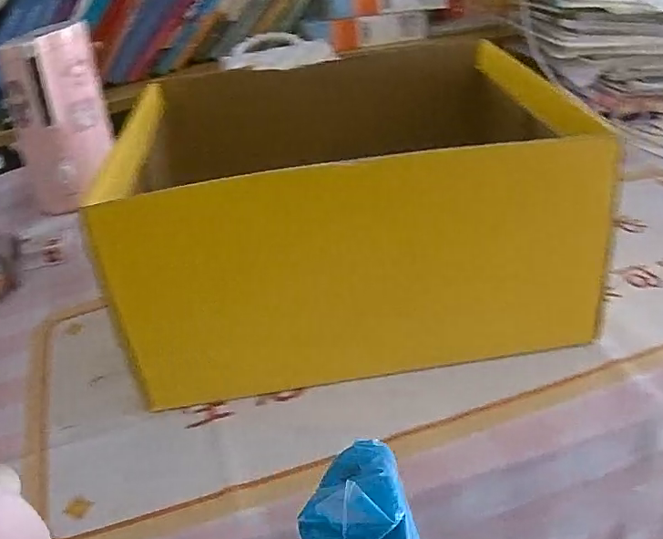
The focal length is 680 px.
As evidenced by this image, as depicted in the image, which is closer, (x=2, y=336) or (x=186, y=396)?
(x=186, y=396)

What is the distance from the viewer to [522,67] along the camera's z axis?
1.301 feet

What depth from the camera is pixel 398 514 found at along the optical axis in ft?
0.39

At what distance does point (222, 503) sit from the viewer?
0.28 m

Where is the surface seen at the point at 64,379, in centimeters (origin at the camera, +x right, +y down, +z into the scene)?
(-15.7, 5.9, 37.4)

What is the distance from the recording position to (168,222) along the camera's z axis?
0.930ft

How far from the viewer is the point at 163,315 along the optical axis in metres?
0.31

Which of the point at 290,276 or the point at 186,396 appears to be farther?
the point at 186,396

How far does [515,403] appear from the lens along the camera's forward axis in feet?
1.04

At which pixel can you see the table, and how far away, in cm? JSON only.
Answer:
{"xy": [398, 420], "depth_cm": 31.6}

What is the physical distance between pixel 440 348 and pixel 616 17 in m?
0.49

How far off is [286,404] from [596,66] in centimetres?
53.5

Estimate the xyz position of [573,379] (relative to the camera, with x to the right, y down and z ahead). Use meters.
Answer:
(0.122, 0.053, 0.326)

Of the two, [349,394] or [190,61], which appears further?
[190,61]

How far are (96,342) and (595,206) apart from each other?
0.29 metres

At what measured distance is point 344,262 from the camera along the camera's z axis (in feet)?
0.98

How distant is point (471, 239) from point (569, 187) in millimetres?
51

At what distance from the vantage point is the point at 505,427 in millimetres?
304
